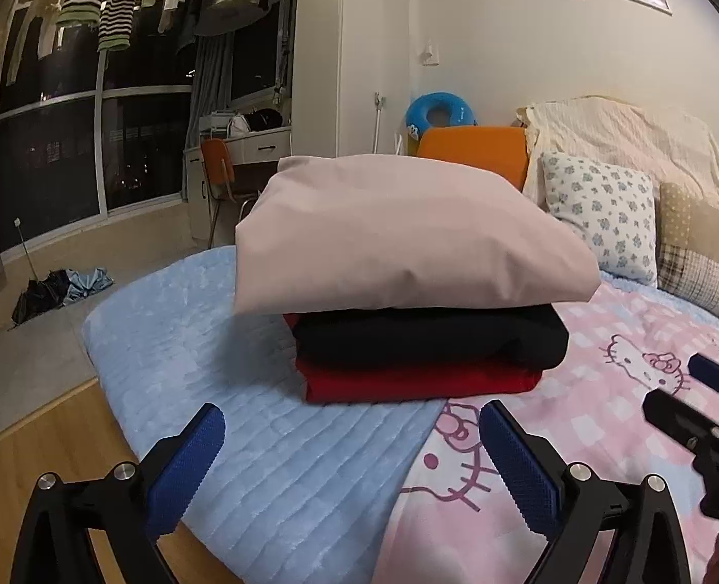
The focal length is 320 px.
I need the actual distance from the spot at (402, 100) to the spot at (399, 64), not the on-screen one. [centimeters]
21.2cm
From this vantage point, how far off is the spot at (377, 199) (centimeters)?
22.0cm
Find the difference in distance from the camera, the spot at (491, 120) versus the spot at (388, 277). [centimeters]
100.9cm
what depth is the spot at (562, 112) at
[centimeters]
93.1cm
